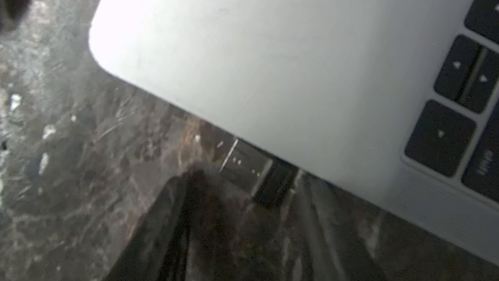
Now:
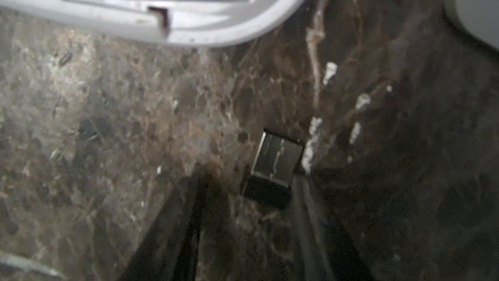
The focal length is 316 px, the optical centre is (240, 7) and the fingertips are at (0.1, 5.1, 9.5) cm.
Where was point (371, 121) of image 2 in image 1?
[58, 151]
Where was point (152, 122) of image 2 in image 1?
out of view
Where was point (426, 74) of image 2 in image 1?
[108, 104]
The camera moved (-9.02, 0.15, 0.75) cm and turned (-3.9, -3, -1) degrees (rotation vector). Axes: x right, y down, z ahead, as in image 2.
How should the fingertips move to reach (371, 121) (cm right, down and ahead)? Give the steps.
Match in image 1: (58, 151)
Lens distortion: small
Without the rotation = (58, 151) rotated by (3.9, 3, 1) degrees = (82, 119)
Shift in x = 82 - 371 = -289 px
Pixels from centre = 82 - 240 = -158 px
Depth = (focal length * move right - pixels from centre * move ahead) / shift = (316 * (-9.02) - (-158) * 0.75) / (-289) = (-2850.32 - (-118.5)) / (-289) = -2731.82 / (-289) = 9.5 cm
Right of the camera: about 3.9 cm
Down from the camera: about 3.1 cm
From the fingertips = (right, down, depth) - fingertips = (3.9, 3.1, 9.5) - (0.1, 5.1, 9.5) = (3.8, -2.0, 0.0) cm
Between the fingers? maybe
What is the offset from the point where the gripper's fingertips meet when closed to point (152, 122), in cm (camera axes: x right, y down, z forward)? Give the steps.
Match in image 1: out of view, so can't triangulate
Depth: about 9.6 cm
Right of the camera: about -2.7 cm
Down from the camera: about 3.2 cm
From the fingertips = (right, down, depth) - fingertips = (-2.7, 3.2, 9.6) - (0.1, 5.1, 9.5) = (-2.8, -1.9, 0.1) cm
Between the fingers? maybe
